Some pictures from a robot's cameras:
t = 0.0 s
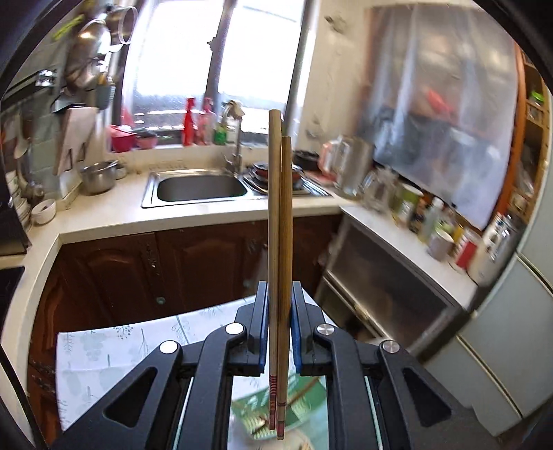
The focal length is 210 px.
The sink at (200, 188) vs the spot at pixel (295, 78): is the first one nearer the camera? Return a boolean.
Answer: true
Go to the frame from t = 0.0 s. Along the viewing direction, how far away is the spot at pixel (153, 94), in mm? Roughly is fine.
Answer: 1009
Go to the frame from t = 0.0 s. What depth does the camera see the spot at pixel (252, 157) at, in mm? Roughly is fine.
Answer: 1221
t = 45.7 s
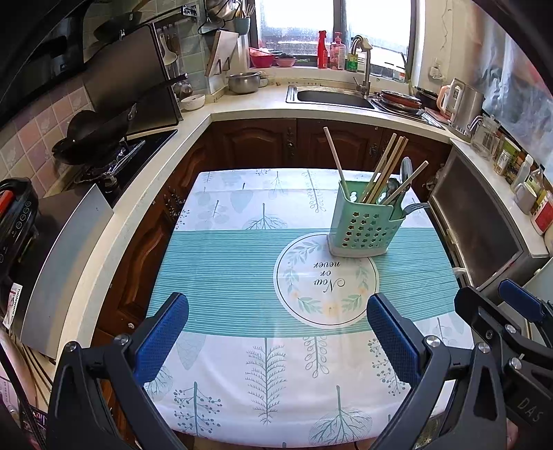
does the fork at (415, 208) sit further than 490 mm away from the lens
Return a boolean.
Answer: false
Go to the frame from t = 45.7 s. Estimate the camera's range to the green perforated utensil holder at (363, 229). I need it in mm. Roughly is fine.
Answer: 358
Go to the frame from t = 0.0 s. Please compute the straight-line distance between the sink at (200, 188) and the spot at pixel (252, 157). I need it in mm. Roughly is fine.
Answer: 456
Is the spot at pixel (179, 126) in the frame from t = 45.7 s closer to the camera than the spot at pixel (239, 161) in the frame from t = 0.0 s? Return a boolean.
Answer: true
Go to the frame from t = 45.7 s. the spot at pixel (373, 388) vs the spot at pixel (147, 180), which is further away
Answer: spot at pixel (147, 180)
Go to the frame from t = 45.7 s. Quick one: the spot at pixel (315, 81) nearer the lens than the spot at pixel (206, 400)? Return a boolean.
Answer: false
